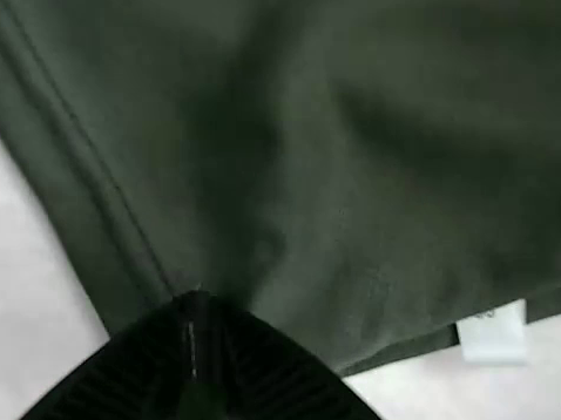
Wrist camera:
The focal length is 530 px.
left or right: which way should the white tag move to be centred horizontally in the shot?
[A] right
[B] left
[B]
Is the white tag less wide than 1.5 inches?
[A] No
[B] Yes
[B]
